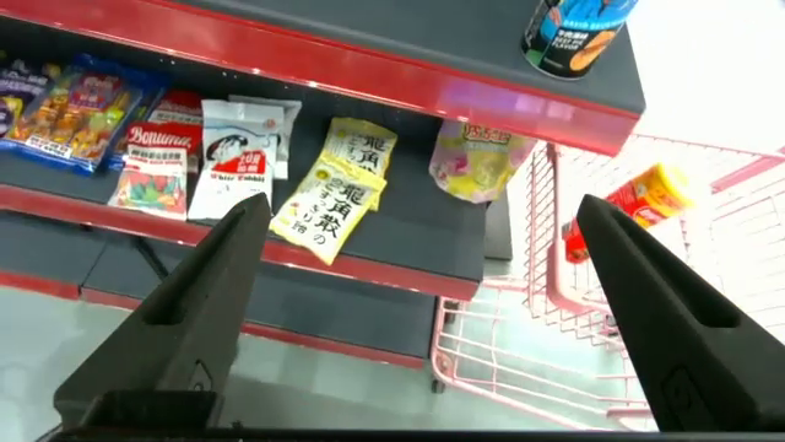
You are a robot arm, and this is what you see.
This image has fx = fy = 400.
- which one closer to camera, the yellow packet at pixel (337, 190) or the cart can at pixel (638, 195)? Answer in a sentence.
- Of the yellow packet at pixel (337, 190) and the cart can at pixel (638, 195), the lower depth value goes to the cart can.
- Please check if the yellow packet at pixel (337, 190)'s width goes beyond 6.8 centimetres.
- yes
